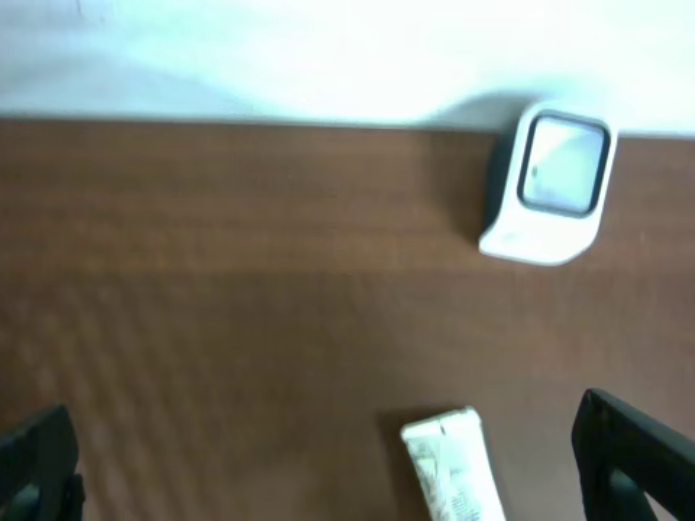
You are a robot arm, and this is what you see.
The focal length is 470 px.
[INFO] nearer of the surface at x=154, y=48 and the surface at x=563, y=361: the surface at x=154, y=48
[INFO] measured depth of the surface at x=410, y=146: 481 millimeters
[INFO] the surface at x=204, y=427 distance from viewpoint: 382 millimeters
